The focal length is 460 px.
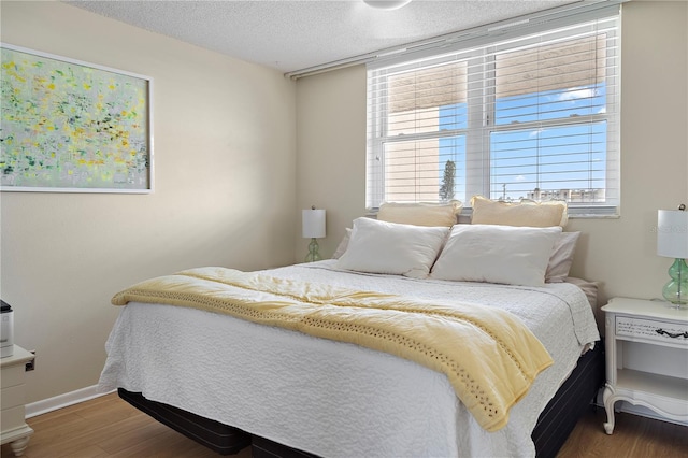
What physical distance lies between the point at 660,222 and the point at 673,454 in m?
1.10

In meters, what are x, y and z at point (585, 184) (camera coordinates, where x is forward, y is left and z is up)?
(2.81, -1.48, 0.27)

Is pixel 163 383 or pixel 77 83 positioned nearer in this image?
pixel 163 383

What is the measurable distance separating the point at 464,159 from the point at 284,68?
1771mm

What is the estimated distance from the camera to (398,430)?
1319 millimetres

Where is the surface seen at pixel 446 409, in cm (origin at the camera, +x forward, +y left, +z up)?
(123, -28, -48)

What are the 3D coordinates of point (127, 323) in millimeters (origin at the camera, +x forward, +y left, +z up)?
(2201, 1044, -453)

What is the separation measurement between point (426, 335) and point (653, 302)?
1.81m

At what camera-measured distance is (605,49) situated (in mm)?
2725

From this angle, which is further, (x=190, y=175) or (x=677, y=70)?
(x=190, y=175)

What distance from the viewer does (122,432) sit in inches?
92.9

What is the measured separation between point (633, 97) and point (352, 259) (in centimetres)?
187

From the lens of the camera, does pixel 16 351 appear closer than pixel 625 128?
Yes

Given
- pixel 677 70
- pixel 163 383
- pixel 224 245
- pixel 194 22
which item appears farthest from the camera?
pixel 224 245

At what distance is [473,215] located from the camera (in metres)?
2.96

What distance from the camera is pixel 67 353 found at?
2732mm

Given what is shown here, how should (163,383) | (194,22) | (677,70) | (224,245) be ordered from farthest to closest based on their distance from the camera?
(224,245), (194,22), (677,70), (163,383)

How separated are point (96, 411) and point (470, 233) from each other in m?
2.40

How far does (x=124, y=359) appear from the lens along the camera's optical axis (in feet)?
7.23

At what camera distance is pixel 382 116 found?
3.73m

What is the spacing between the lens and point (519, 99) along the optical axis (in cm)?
304

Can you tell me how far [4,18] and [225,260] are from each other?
2.02 m

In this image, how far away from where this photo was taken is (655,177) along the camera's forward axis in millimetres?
2535
